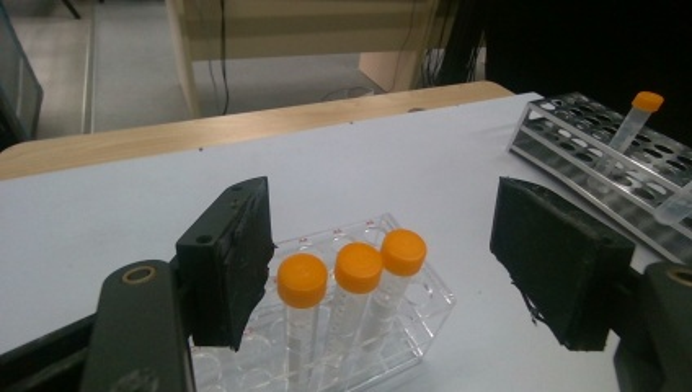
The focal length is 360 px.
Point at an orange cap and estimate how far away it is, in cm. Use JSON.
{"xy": [301, 280], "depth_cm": 14.3}
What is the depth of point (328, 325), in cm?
18.5
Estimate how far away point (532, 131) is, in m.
0.442
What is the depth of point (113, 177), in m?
0.351
